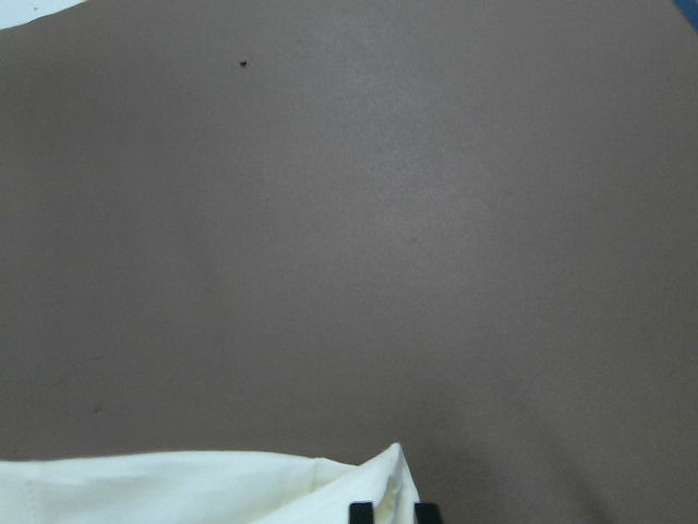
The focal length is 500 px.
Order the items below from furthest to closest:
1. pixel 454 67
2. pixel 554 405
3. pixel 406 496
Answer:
pixel 454 67 → pixel 554 405 → pixel 406 496

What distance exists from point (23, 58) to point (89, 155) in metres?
0.076

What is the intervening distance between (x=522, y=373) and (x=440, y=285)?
4.8 cm

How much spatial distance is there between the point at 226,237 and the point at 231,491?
0.106 metres

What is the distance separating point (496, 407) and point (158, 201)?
175 mm

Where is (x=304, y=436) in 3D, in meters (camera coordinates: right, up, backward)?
(-0.018, -0.070, -0.200)

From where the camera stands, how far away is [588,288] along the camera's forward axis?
0.694 ft

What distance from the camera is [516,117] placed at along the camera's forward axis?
239mm

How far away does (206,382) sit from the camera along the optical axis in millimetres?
209

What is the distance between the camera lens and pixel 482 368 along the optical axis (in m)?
0.204

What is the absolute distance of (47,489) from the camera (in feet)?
0.654

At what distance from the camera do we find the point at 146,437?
20.4 cm

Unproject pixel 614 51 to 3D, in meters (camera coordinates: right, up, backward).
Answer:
(0.129, 0.102, -0.246)

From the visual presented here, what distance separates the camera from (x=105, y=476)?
19.9 cm

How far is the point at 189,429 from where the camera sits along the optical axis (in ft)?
0.669

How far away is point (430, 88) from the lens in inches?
9.70

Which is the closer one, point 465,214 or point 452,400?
point 452,400

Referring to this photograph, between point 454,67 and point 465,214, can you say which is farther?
point 454,67

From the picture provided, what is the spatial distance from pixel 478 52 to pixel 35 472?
272 mm

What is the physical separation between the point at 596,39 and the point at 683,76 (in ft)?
0.145

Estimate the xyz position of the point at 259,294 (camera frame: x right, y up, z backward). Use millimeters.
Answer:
(-40, -15, -220)

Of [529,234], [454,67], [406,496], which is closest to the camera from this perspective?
[406,496]
